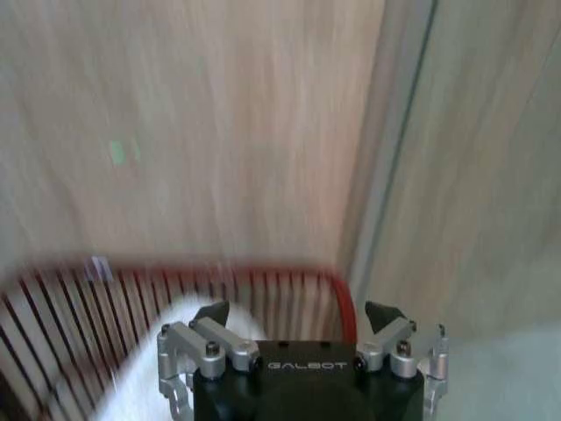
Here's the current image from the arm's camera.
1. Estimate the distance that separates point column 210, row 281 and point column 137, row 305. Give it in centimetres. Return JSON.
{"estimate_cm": 10.0}
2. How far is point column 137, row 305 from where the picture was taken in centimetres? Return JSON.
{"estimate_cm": 35.9}
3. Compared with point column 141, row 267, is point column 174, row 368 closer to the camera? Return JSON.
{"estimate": true}
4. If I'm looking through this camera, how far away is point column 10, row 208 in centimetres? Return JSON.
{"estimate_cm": 29.8}
